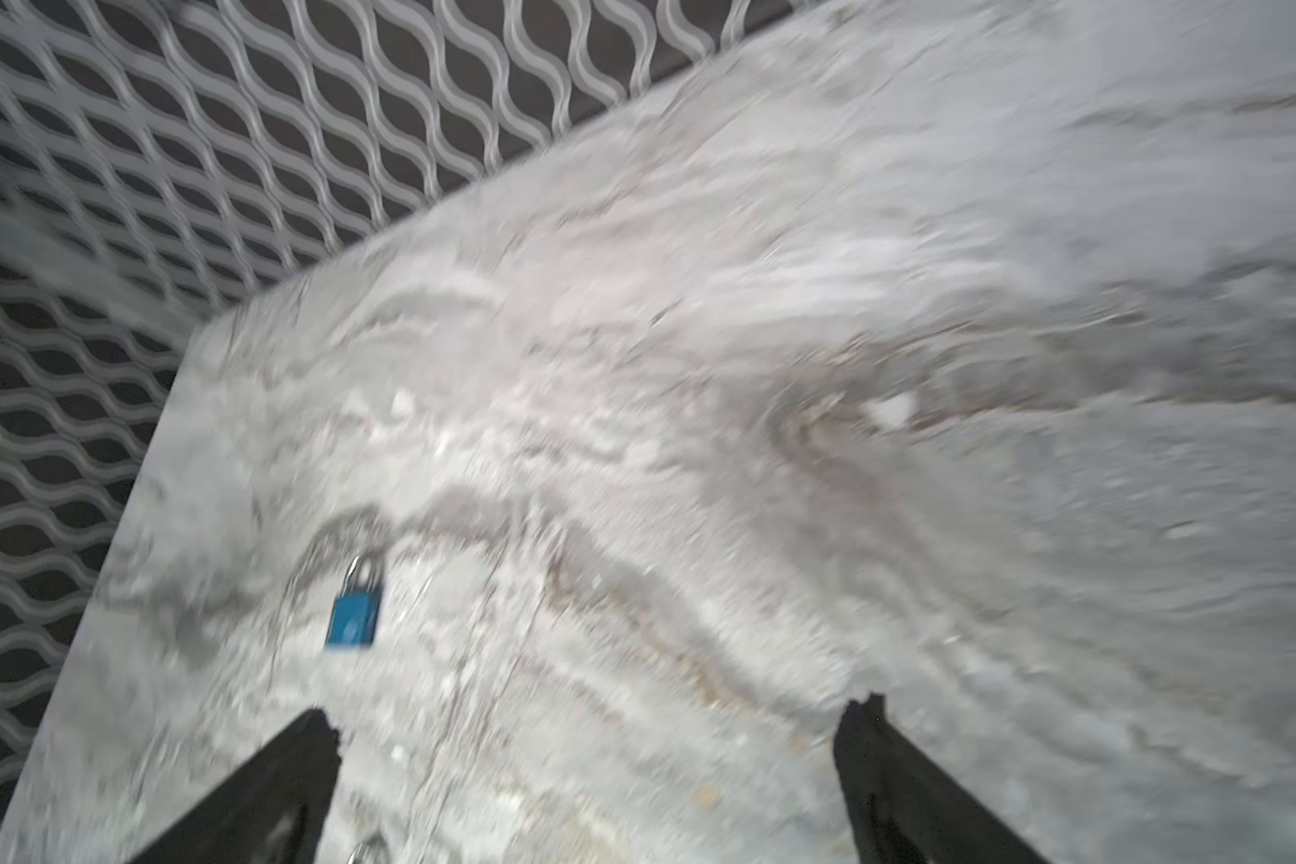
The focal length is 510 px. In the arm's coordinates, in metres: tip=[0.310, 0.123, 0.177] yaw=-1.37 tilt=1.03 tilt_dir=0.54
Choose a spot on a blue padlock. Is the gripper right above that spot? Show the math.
Blue padlock: pixel (355, 608)
Spot straight below the gripper: (762, 730)
Error right in the picture ~ -0.260 m
Error up in the picture ~ 0.071 m
Picture right, in the arm's axes = (cos(yaw), sin(yaw)) = (cos(-1.37), sin(-1.37)) = (0.199, -0.980)
Picture up, in the arm's axes = (-sin(yaw), cos(yaw)) = (0.980, 0.199)
Move = error right * picture right + error up * picture up = -0.260 * (0.199, -0.980) + 0.071 * (0.980, 0.199) = (0.018, 0.269) m
Goal = tip + move = (0.310, 0.123) + (0.018, 0.269) = (0.328, 0.392) m
Length of the move = sqrt(0.018**2 + 0.269**2) = 0.270 m
Lined up (within 0.02 m)? 0.270 >= 0.02, so no
